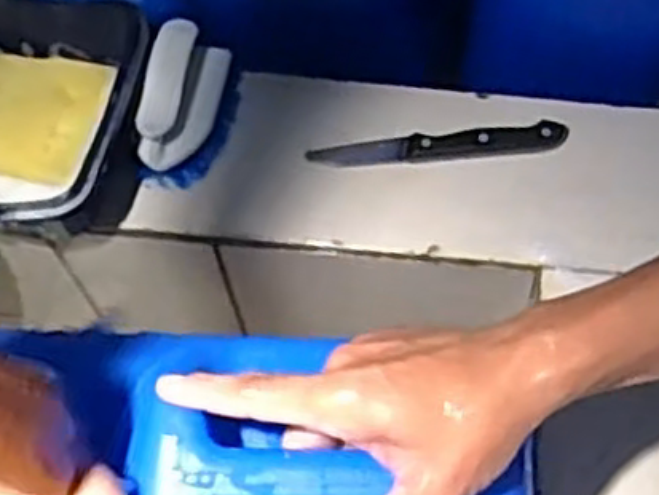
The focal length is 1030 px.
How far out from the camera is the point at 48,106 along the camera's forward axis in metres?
0.712

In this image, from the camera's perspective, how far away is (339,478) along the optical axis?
0.457 meters

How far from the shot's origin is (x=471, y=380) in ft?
1.420

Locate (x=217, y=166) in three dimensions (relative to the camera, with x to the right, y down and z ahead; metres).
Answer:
(-0.077, -0.057, 0.723)

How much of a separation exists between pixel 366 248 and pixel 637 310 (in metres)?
0.282

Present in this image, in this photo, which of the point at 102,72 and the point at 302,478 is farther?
the point at 102,72

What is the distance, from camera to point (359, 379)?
17.06 inches

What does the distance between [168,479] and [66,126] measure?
332mm

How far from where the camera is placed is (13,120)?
0.704 m

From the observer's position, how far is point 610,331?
1.417 ft

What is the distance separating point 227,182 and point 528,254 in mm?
212

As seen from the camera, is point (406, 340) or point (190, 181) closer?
point (406, 340)

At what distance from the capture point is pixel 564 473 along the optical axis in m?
0.647

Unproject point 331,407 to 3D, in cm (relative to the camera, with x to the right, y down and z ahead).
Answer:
(0.1, 6.5, 43.3)

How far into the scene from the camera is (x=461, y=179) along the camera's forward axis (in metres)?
0.707

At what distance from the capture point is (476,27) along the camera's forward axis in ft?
2.371

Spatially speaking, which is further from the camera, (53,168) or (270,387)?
(53,168)

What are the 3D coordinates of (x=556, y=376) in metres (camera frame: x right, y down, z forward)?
(0.095, 0.054, 0.429)

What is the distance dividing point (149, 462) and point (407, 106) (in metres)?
0.358

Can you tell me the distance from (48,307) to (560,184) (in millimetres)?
453

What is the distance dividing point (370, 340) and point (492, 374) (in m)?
0.057
